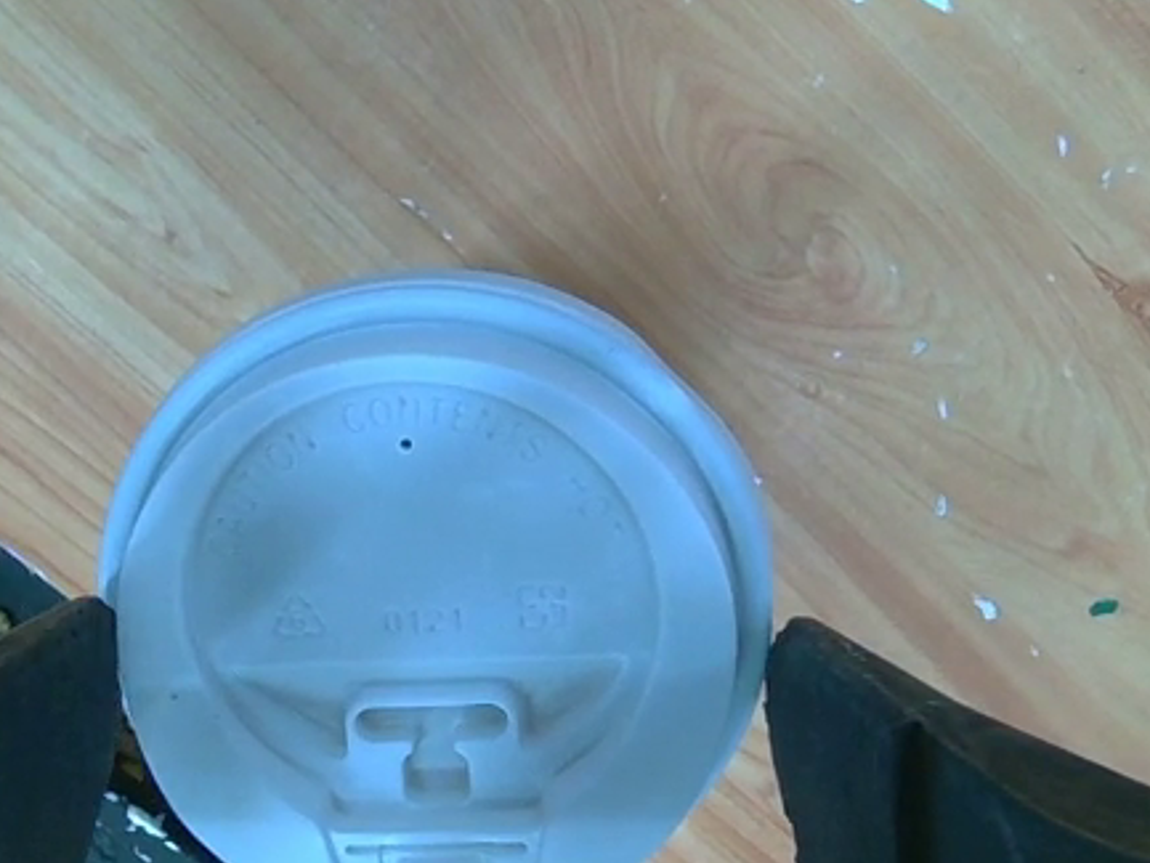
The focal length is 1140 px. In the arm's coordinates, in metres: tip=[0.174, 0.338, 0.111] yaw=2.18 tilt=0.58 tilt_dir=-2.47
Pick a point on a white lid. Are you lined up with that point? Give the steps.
White lid: at (436, 561)
Spot straight below the gripper: (439, 627)
Gap right in the image ≈ 0.001 m
Gap up in the image ≈ 0.012 m
Image right, in the arm's axes = (cos(yaw), sin(yaw)) = (cos(2.18), sin(2.18)) = (-0.572, 0.820)
Image up, in the arm's axes = (-sin(yaw), cos(yaw)) = (-0.820, -0.572)
Move = gap right * image right + gap up * image up = 0.001 * (-0.572, 0.820) + 0.012 * (-0.820, -0.572) = (-0.010, -0.006) m
Target = tip + move = (0.174, 0.338) + (-0.010, -0.006) = (0.164, 0.332) m
Length of the move = sqrt((-0.010)^2 + (-0.006)^2) = 0.012 m
Lined up (within 0.02 m)? 0.012 < 0.02, so yes
